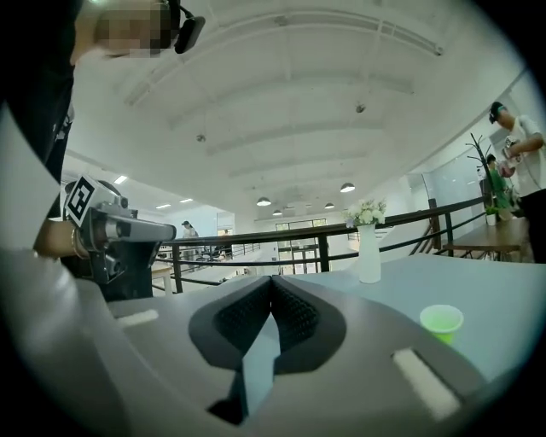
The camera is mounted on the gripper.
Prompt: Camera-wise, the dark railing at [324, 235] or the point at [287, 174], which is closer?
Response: The dark railing at [324, 235]

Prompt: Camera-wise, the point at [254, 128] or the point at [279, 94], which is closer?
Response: The point at [279, 94]

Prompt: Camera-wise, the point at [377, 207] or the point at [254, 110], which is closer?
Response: The point at [377, 207]

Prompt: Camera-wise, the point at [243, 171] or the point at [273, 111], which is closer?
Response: The point at [273, 111]

